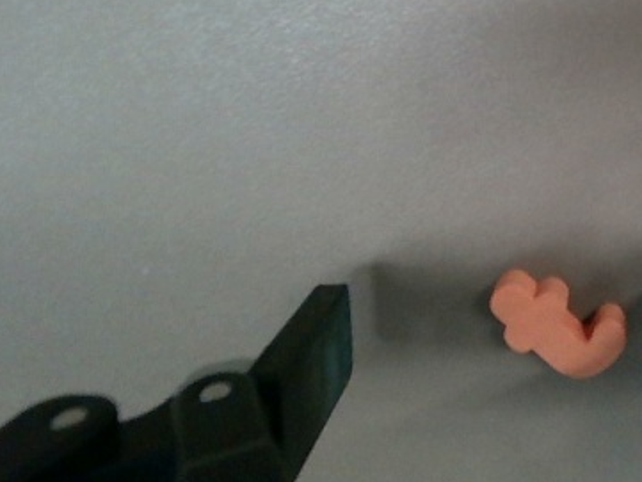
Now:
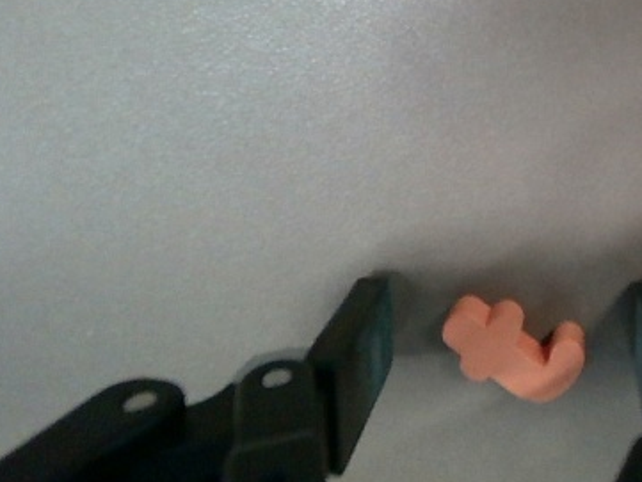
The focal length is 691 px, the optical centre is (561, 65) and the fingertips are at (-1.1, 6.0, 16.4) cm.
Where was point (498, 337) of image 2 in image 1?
[543, 312]
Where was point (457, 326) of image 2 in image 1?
[505, 297]
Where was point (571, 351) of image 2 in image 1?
[613, 331]
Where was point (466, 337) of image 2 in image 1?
[512, 308]
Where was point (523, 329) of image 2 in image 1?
[567, 307]
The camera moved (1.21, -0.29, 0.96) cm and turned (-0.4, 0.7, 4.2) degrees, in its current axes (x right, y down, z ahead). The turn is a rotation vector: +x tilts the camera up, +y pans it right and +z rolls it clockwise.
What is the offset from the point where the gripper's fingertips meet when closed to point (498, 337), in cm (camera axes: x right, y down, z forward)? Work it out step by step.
In image 1: (543, 312)
Lens distortion: small
Corrected for the turn = (543, 312) rotated by (0.4, -0.7, -4.2) degrees = (553, 308)
Disparity in x = 553 - 498 = 55 px
Pixels from centre = 553 - 561 = -8 px
Depth = (focal length · move right - pixels from centre · move ahead) / disparity = (691 · 1.21 - (-8) · 0.96) / 55 = (836.11 - (-7.68)) / 55 = 843.79 / 55 = 15.3 cm
Right of the camera = (x - centre x) · depth / focal length = (498 - 561) · 15.3 / 691 = -1.4 cm
Down from the camera = (y - centre y) · depth / focal length = (337 - 65) · 15.3 / 691 = 6.0 cm
From the fingertips = (right, down, depth) - fingertips = (-1.4, 6.0, 15.3) - (-1.1, 6.0, 16.4) = (-0.3, 0.0, -1.1) cm
Between the fingers? yes
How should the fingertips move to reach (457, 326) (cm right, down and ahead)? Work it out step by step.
In image 1: (505, 297)
Lens distortion: small
Corrected for the turn = (505, 297) rotated by (0.4, -0.7, -4.2) degrees = (514, 296)
Disparity in x = 514 - 457 = 57 px
Pixels from centre = 514 - 561 = -47 px
Depth = (focal length · move right - pixels from centre · move ahead) / disparity = (691 · 1.21 - (-47) · 0.96) / 57 = (836.11 - (-45.12)) / 57 = 881.23 / 57 = 15.5 cm
Right of the camera = (x - centre x) · depth / focal length = (457 - 561) · 15.5 / 691 = -2.3 cm
Down from the camera = (y - centre y) · depth / focal length = (326 - 65) · 15.5 / 691 = 5.9 cm
From the fingertips = (right, down, depth) - fingertips = (-2.3, 5.9, 15.5) - (-1.1, 6.0, 16.4) = (-1.2, -0.1, -0.9) cm
Between the fingers? yes
